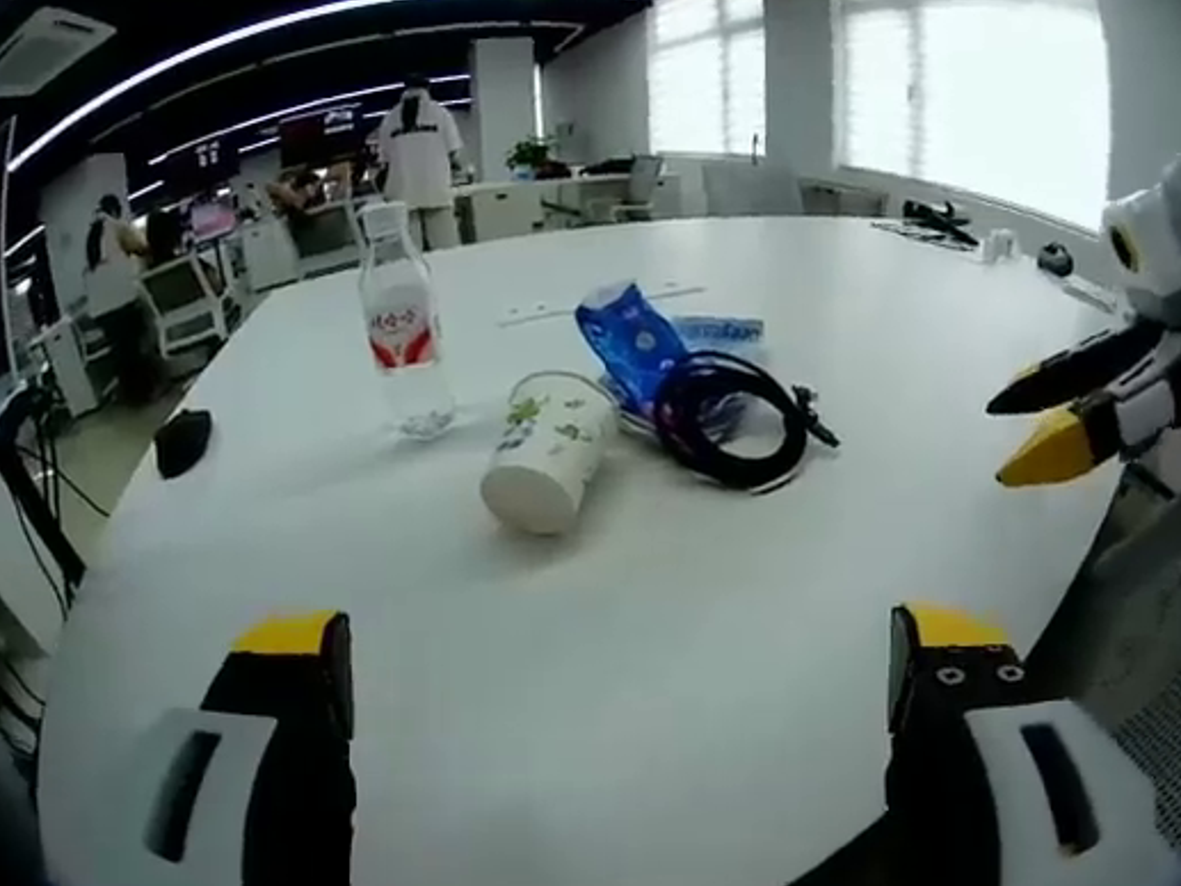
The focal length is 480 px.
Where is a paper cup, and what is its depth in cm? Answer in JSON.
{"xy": [563, 414], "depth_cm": 26.8}
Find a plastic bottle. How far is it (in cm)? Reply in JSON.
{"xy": [394, 284], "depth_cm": 29.3}
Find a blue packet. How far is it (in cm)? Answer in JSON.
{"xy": [638, 345], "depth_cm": 37.7}
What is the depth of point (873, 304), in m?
0.61
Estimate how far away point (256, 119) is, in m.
3.66
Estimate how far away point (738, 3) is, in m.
2.75
